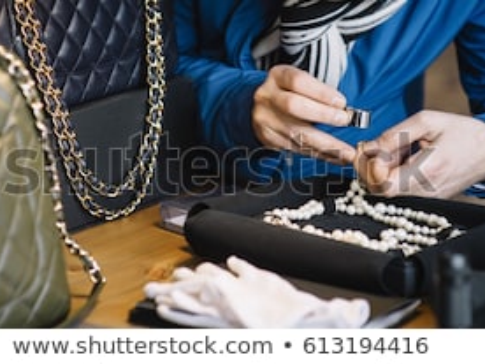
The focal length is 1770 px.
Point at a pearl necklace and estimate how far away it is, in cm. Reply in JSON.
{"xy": [390, 215], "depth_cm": 179.1}
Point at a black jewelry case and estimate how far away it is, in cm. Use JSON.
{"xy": [348, 259], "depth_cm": 160.7}
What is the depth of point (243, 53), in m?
2.111
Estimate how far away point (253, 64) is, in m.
2.125
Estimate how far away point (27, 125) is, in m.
1.559
